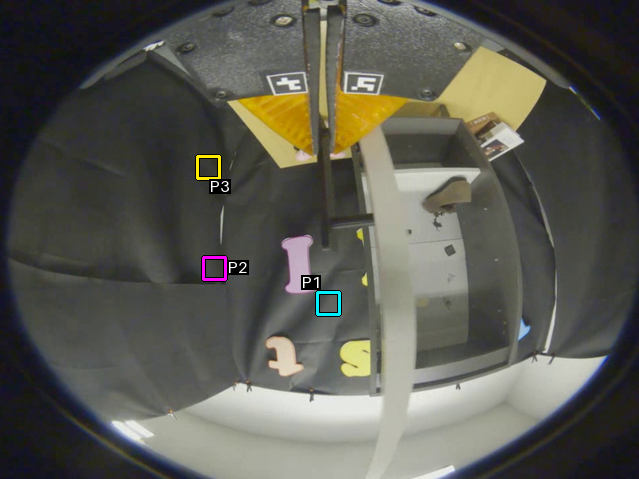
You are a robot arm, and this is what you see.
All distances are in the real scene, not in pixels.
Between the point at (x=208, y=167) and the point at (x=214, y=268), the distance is 63.7 cm.
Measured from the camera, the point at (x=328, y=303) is 98.7 cm away.
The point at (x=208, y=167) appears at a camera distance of 105.1 cm.
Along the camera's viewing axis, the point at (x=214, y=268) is 106.6 cm out.
